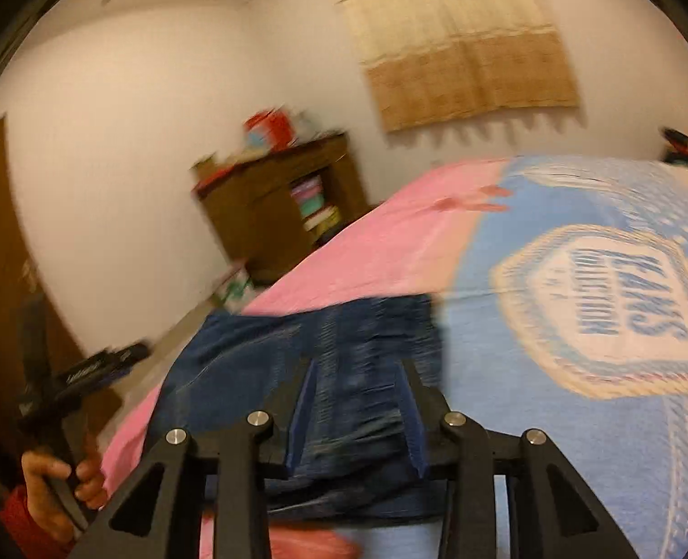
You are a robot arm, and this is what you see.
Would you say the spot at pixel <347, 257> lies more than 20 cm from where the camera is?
Yes

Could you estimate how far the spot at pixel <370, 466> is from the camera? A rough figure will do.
Along the camera's viewing axis, the spot at pixel <370, 466> is 14 cm out.

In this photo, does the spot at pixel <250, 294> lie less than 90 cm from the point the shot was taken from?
No

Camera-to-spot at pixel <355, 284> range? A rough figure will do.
The range from the camera to the spot at pixel <355, 284> is 37 cm.

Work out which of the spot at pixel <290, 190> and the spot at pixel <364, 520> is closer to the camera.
Of the spot at pixel <364, 520> and the spot at pixel <290, 190>, the one nearer the lens is the spot at pixel <364, 520>.

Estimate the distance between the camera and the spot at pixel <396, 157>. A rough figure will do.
The estimated depth of the spot at pixel <396, 157> from the camera is 208 cm.

